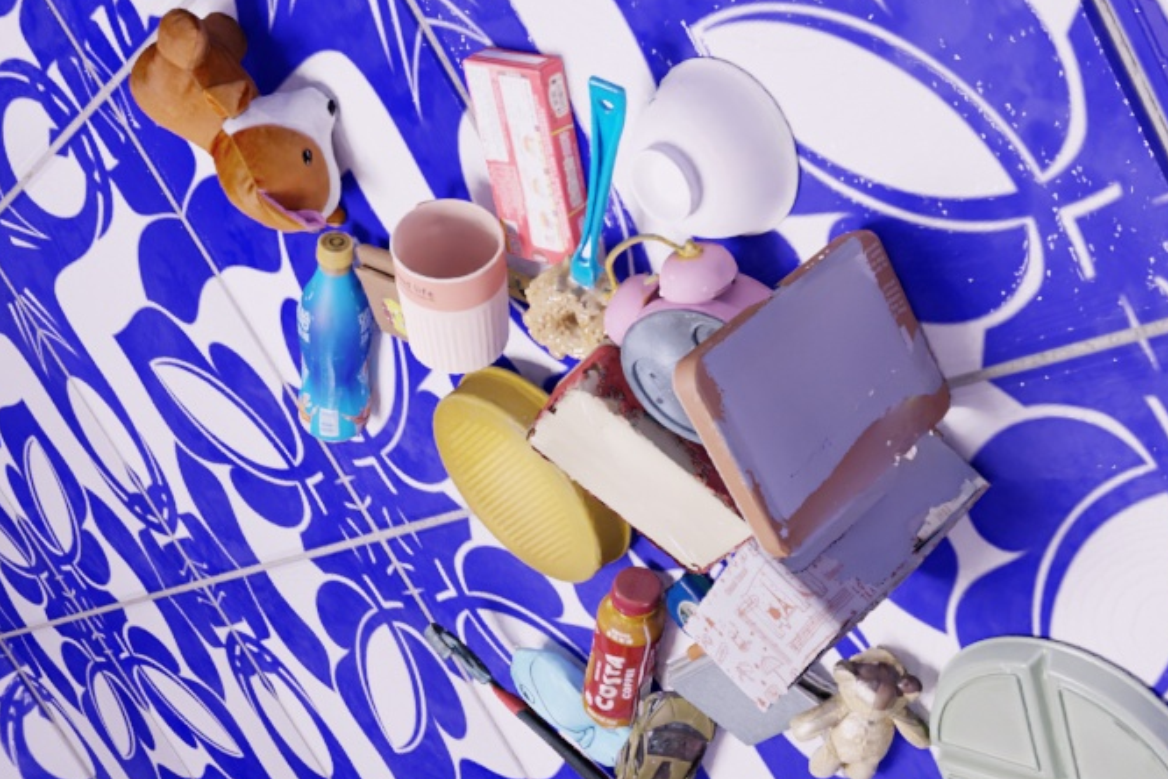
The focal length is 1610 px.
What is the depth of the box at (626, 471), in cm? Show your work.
Opposite edges: (559, 381), (717, 562)
Real size ~ 16.9 cm
Size in pixels = sqrt((717 - 559)**2 + (562 - 381)**2) = 240 px
Depth = focal length * real size / size in pixels = 1610 * 16.9 / 240 = 113.4 cm
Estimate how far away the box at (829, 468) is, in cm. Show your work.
Opposite edges: (866, 231), (757, 704)
Real size ~ 29.4 cm
Size in pixels = sqrt((866 - 757)**2 + (704 - 231)**2) = 485 px
Depth = focal length * real size / size in pixels = 1610 * 29.4 / 485 = 97.6 cm
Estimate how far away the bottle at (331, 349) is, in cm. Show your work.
Opposite edges: (332, 229), (341, 443)
Real size ~ 18.7 cm
Size in pixels = sqrt((341 - 332)**2 + (443 - 229)**2) = 214 px
Depth = focal length * real size / size in pixels = 1610 * 18.7 / 214 = 140.7 cm
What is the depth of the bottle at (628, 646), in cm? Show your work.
Opposite edges: (642, 566), (608, 727)
Real size ~ 13.9 cm
Size in pixels = sqrt((642 - 608)**2 + (727 - 566)**2) = 165 px
Depth = focal length * real size / size in pixels = 1610 * 13.9 / 165 = 135.6 cm
